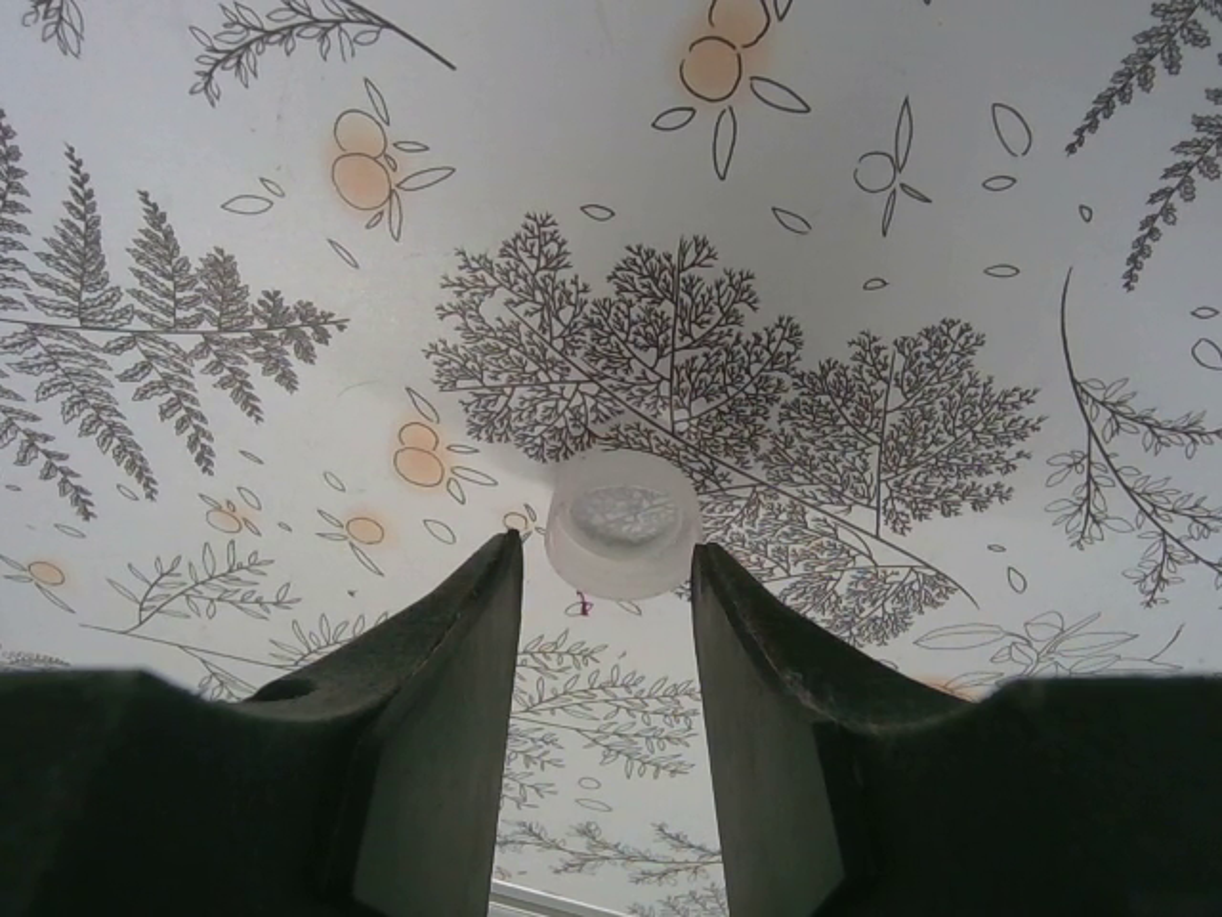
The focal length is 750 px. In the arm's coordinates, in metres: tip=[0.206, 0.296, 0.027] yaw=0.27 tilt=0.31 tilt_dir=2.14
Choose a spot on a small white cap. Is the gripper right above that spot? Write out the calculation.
Small white cap: at (621, 539)
Spot straight below the gripper: (614, 503)
Gap right in the picture ≈ 0.002 m
Gap up in the picture ≈ -0.010 m
Picture right, in the arm's axes = (cos(yaw), sin(yaw)) = (cos(0.27), sin(0.27)) = (0.964, 0.267)
Picture up, in the arm's axes = (-sin(yaw), cos(yaw)) = (-0.267, 0.964)
Move = gap right × picture right + gap up × picture up = 0.002 × (0.964, 0.267) + (-0.010) × (-0.267, 0.964) = (0.005, -0.009) m
Goal = tip + move = (0.206, 0.296) + (0.005, -0.009) = (0.211, 0.287) m
Length of the move = √(0.005² + (-0.009)²) = 0.010 m
Lined up (within 0.02 m)? 0.010 < 0.02, so yes
